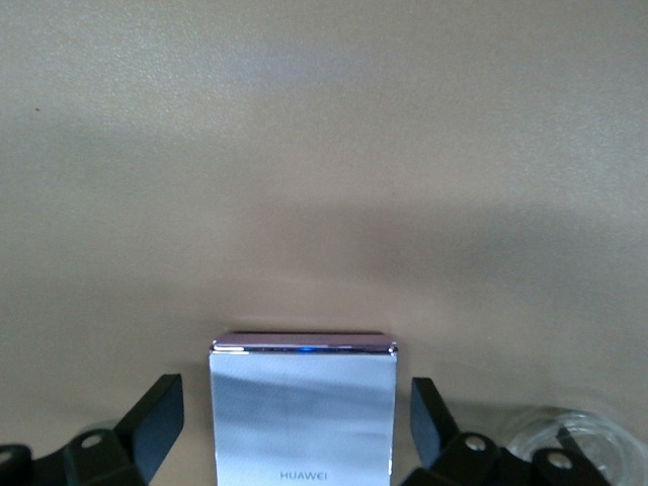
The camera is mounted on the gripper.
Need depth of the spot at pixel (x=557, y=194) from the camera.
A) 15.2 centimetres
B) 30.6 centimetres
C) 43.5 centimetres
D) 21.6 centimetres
A)

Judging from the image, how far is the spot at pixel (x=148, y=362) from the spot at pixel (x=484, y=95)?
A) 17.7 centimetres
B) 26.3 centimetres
A)

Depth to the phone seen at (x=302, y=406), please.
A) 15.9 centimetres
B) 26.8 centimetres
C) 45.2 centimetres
A)

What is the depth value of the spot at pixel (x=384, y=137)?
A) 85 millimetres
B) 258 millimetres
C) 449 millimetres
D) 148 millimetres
D)

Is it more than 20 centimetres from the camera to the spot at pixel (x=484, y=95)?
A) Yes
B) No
B)

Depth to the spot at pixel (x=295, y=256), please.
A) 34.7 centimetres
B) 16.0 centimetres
B)

